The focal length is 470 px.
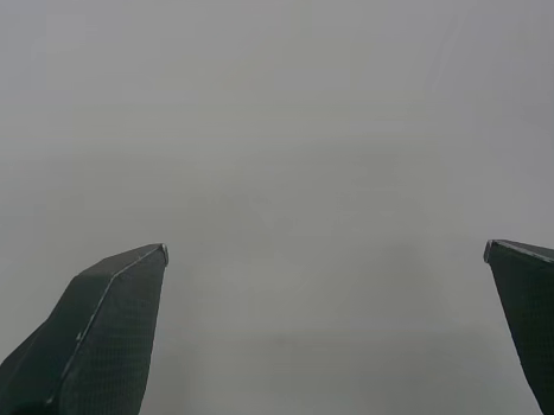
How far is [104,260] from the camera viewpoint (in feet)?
0.280

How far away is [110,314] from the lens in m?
0.069

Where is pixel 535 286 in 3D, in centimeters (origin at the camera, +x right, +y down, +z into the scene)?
(4.6, 1.4, 8.2)

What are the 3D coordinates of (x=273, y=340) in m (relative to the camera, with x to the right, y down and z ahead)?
(-0.001, 0.032, 0.112)

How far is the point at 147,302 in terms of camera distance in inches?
3.44

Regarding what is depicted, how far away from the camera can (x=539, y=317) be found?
8.1cm

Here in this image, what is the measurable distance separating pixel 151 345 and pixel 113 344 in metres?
0.020

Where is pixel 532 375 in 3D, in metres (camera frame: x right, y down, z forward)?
(0.046, 0.030, 0.083)

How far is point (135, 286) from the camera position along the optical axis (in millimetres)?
81

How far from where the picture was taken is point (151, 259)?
3.58 inches

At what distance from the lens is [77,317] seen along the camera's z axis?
64mm

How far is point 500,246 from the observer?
9.5 centimetres

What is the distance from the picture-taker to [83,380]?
0.194ft
